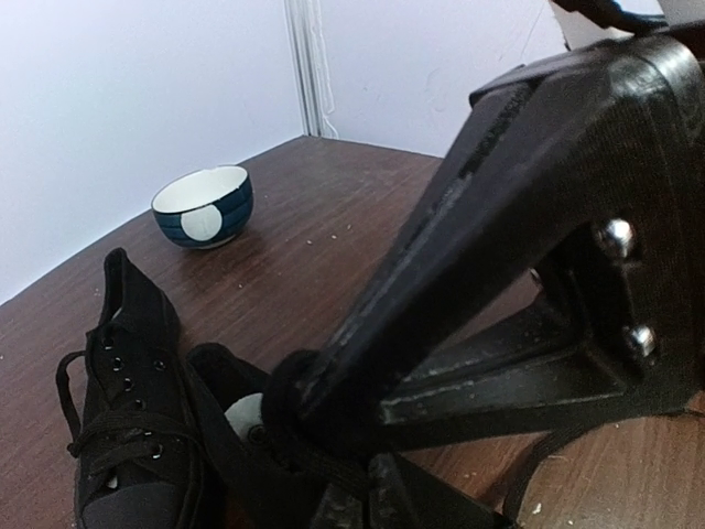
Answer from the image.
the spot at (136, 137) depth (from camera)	467 millimetres
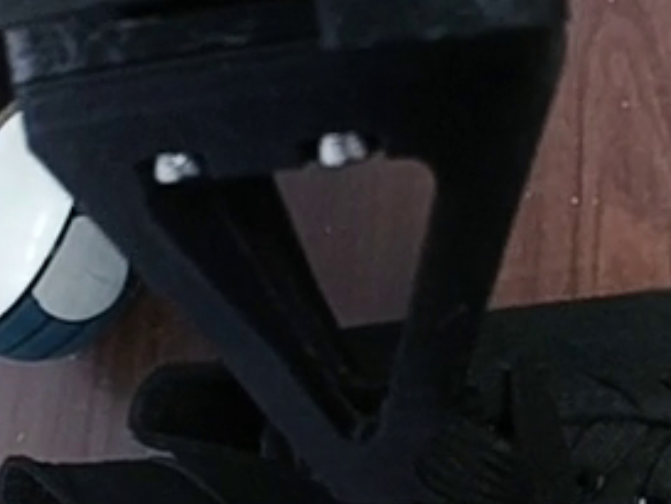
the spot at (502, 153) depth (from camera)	87 millimetres
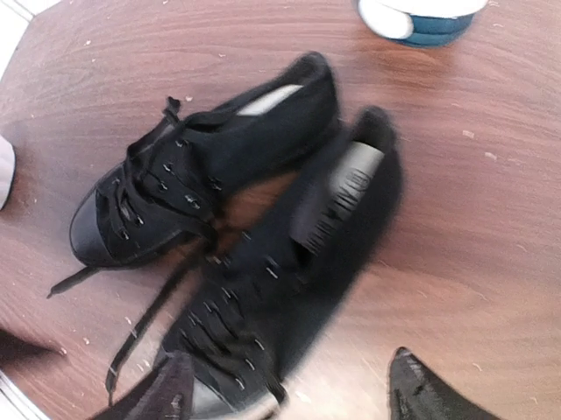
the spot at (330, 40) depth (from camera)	236 millimetres
